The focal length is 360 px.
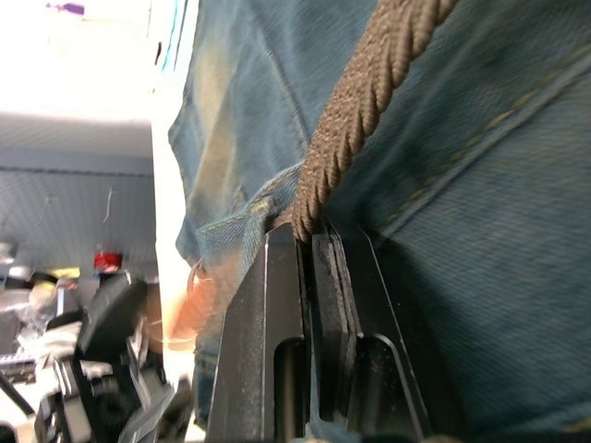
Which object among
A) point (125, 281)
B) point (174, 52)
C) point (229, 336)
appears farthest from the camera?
point (174, 52)

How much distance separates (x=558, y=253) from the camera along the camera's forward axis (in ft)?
0.201

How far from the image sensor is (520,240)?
2.60 inches

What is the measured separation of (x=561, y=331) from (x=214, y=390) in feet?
0.193

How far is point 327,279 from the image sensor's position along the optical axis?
0.221 ft

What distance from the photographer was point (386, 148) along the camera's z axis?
89 millimetres

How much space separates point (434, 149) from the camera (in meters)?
0.080

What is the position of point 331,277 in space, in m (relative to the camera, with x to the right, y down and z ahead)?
(0.007, 0.011, 0.067)

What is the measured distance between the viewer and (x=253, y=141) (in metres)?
0.214

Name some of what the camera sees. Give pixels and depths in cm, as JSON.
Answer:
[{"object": "belt", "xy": [355, 121], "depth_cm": 6.9}, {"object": "denim", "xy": [480, 185], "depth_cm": 7.2}]

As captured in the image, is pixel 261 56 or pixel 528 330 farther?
pixel 261 56

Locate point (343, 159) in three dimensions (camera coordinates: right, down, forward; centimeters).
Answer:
(1.0, -1.2, 7.3)

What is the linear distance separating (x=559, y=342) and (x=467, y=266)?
0.020m

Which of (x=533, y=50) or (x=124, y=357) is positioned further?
(x=124, y=357)

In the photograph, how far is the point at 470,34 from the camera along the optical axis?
69 mm

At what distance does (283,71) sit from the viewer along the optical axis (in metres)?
0.165

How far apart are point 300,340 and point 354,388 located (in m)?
0.014

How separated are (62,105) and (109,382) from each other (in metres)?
0.880
